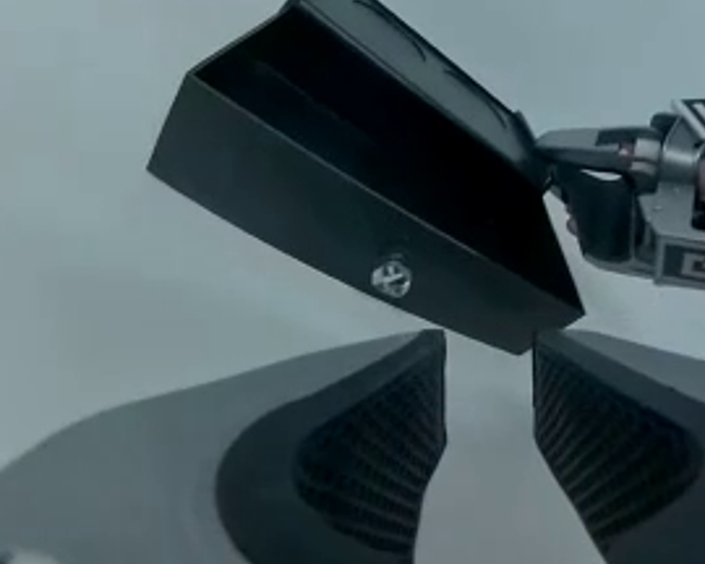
Camera distance of the spot at pixel (507,348) in centimeters? Roughly is fine. Answer in JSON. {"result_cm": 24}
Camera distance of the spot at pixel (583,142) in centimeters? Roughly is fine. Answer in JSON. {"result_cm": 25}
Camera distance of the spot at pixel (168,139) in centimeters? Roughly is fine. Answer in JSON. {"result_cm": 15}
Camera distance of the spot at pixel (588,199) in centimeters? Roughly is fine. Answer in JSON. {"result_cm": 27}
Camera distance of the spot at pixel (314,189) in centimeters? Roughly is fine. Answer in JSON. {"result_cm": 16}
Camera distance of the spot at pixel (424,90) in centimeters? Roughly is fine. Answer in JSON. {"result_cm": 24}
Is the spot at pixel (309,259) in excess of 30 cm from the lens? Answer in JSON. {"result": false}
